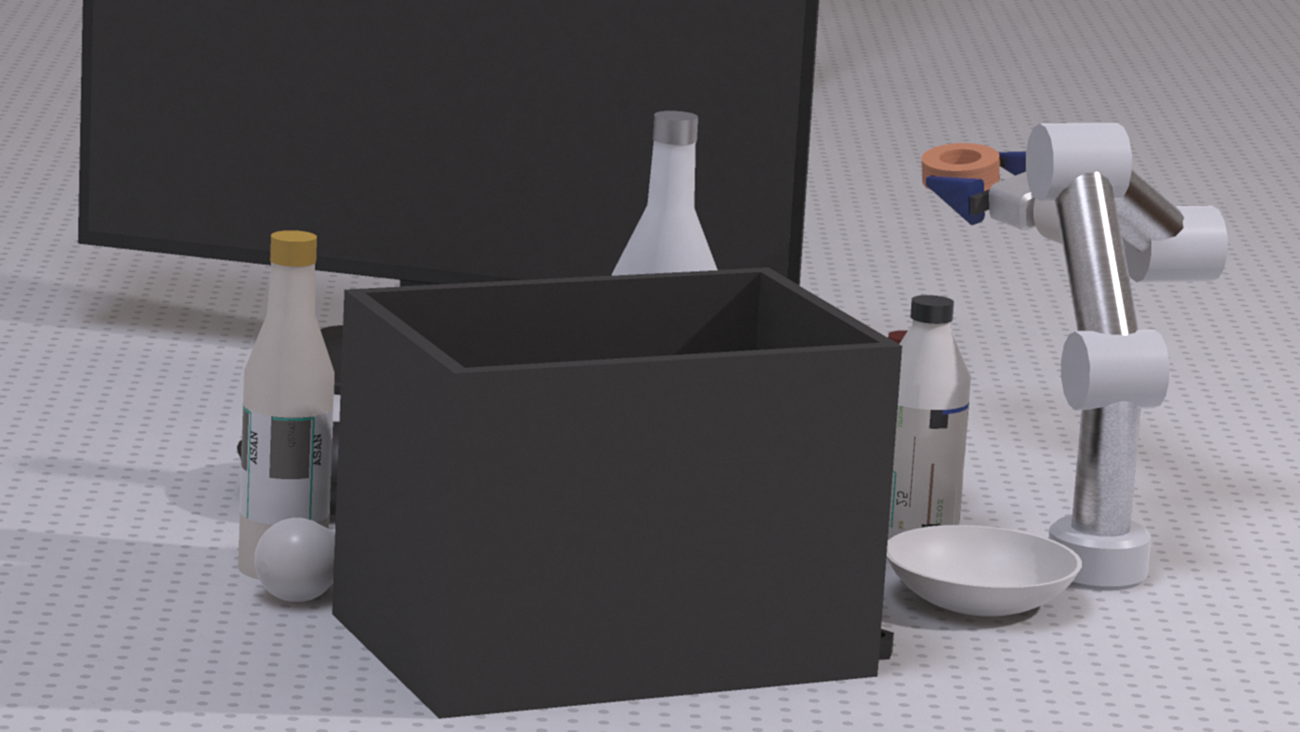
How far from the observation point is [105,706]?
2.534 metres

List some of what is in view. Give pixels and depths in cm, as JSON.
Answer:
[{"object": "monitor", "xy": [440, 131], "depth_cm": 322.9}, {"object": "bowl", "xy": [981, 568], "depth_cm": 286.2}]

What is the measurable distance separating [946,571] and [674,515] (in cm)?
34.3

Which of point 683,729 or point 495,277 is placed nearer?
point 683,729

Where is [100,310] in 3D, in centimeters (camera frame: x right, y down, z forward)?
(-45.2, -4.5, 341.8)

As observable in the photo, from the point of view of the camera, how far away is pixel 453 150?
323.1 cm

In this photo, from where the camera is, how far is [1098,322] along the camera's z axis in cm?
284.3

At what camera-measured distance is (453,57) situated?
10.537ft

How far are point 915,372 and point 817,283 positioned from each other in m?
0.754

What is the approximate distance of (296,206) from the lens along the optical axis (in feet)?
10.732

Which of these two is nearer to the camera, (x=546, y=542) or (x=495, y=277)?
(x=546, y=542)

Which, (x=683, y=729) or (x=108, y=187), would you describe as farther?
(x=108, y=187)

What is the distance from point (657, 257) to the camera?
9.321 feet

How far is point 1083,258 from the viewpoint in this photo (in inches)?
112.69

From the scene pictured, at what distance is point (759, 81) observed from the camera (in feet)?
10.376

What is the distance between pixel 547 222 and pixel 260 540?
574mm

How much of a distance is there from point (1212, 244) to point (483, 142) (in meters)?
0.601

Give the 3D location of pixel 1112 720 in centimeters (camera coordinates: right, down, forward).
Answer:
(29.1, 22.2, 261.0)
